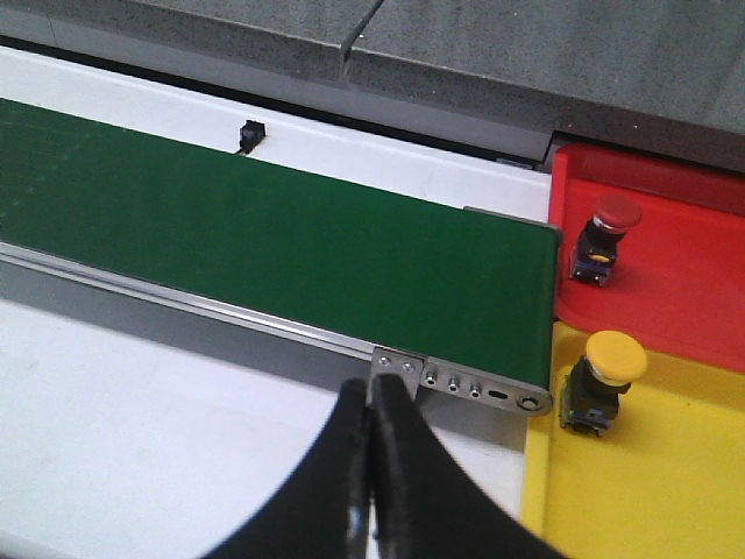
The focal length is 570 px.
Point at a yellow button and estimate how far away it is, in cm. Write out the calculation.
Location: (617, 355)
Edges: (587, 356), (646, 356)
Size in the image = 646 - 587 = 59 px
Physical size: about 3.5 cm
Distance from the camera = focal length * physical size / size in the image = 570 * 3.5 / 59 = 33.8 cm
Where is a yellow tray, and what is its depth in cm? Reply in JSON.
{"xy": [655, 488], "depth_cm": 37.9}
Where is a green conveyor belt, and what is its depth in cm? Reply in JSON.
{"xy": [384, 268], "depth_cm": 40.7}
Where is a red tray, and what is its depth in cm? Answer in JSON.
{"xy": [673, 294], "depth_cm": 50.3}
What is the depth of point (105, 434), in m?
0.381
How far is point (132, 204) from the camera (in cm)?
43.3
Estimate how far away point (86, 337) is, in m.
0.431
